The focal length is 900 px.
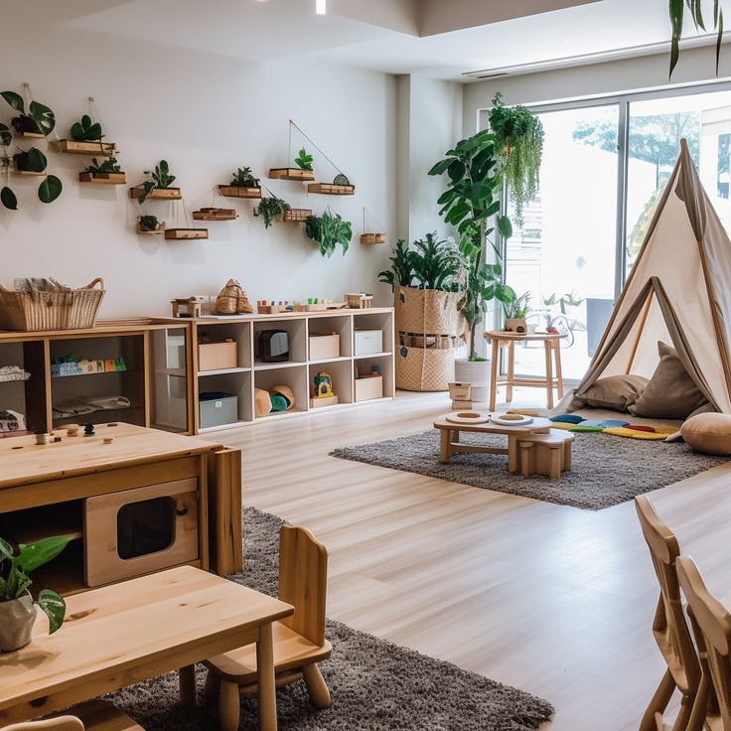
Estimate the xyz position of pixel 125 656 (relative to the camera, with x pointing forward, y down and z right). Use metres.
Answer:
(1.83, 0.59, -0.49)

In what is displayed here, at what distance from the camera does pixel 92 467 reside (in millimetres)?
2914

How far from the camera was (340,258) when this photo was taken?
7.74 meters

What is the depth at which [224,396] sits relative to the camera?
6.41 meters

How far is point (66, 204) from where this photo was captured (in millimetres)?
5852

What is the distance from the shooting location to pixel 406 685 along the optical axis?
2436 mm

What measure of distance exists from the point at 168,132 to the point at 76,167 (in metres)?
0.77

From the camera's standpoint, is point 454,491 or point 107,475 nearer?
point 107,475

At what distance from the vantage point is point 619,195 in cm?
784

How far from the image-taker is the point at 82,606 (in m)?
2.11

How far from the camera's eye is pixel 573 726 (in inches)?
87.8

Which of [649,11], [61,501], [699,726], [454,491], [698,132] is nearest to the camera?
[699,726]

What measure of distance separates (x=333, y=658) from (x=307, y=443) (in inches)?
128

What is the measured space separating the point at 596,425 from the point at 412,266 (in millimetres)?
2519

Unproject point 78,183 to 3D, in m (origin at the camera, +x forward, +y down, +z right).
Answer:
(5.90, -1.19, -1.87)

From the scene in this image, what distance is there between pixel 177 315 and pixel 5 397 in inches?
52.7

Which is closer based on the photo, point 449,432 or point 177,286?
point 449,432

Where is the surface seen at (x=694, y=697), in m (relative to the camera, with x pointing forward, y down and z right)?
(1.68, 0.62, 0.61)

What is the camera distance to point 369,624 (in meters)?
2.89

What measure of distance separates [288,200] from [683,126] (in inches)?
131

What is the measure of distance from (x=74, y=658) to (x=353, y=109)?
6558mm

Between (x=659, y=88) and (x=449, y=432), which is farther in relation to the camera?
(x=659, y=88)

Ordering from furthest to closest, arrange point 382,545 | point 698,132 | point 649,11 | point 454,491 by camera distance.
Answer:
point 698,132, point 649,11, point 454,491, point 382,545
